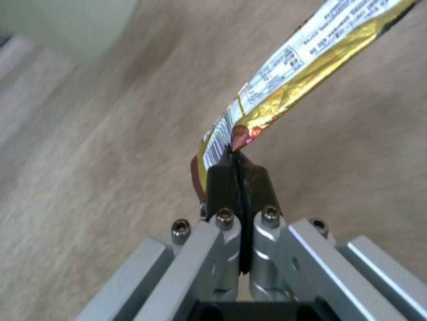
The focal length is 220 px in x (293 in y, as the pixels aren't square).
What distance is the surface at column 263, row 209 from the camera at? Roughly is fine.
about 0.10 meters
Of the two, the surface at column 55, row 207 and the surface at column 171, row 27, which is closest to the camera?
the surface at column 55, row 207
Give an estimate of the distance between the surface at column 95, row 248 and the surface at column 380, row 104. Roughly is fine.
about 0.37 meters
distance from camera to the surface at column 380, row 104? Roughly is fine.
about 0.24 meters
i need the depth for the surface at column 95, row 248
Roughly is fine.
about 0.28 meters
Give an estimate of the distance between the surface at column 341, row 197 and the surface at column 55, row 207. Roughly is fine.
about 0.39 meters
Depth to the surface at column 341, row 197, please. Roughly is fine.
about 0.22 meters
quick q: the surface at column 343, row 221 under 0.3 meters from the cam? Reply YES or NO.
YES
